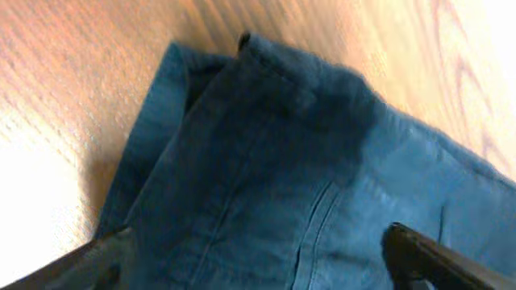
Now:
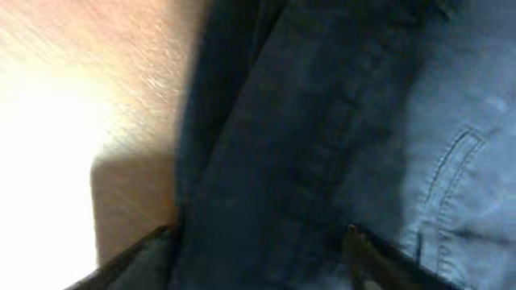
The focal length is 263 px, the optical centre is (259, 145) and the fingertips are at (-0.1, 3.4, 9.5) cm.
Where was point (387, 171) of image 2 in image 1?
[272, 201]
